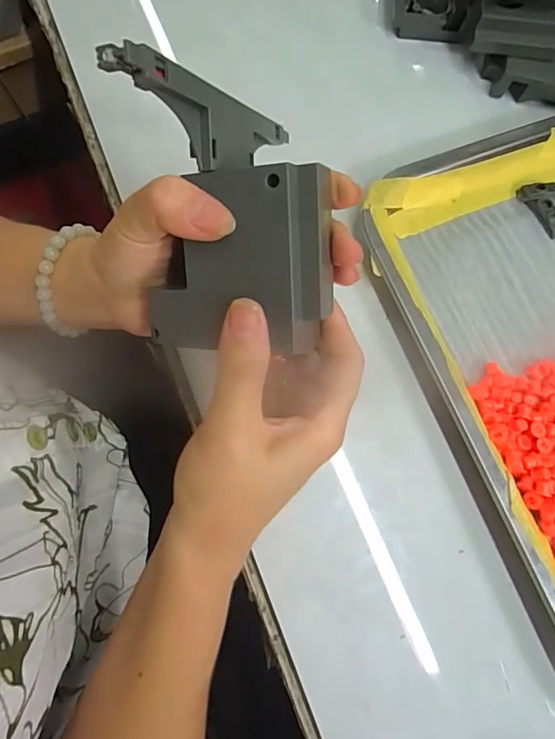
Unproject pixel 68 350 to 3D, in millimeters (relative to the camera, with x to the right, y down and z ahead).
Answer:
(-201, -19, 442)

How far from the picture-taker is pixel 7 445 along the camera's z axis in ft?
0.716

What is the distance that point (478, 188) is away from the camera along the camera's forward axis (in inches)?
12.79

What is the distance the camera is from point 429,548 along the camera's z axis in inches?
11.18

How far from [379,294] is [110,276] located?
16.8 centimetres

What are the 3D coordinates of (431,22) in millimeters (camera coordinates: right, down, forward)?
(115, -261, 339)

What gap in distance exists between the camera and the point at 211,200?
0.580ft

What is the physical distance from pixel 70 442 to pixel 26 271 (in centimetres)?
10.3

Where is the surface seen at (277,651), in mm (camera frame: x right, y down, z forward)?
(-1, 154, 269)

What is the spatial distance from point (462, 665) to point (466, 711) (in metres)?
0.022

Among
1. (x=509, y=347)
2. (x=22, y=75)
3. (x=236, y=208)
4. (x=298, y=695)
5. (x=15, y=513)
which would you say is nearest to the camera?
(x=236, y=208)

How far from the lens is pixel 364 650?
0.267m

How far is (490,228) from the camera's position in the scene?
12.42 inches

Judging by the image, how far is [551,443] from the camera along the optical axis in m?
0.279

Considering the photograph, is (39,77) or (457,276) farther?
(39,77)

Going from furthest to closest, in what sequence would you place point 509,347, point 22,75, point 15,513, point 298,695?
point 22,75, point 509,347, point 298,695, point 15,513

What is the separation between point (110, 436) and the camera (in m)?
0.314

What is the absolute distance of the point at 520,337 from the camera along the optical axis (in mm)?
309

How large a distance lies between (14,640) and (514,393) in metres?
0.283

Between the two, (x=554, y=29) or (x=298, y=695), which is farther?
(x=554, y=29)

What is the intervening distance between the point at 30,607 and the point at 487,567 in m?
0.236

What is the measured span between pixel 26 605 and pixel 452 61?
438 mm

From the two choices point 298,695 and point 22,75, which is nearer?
point 298,695
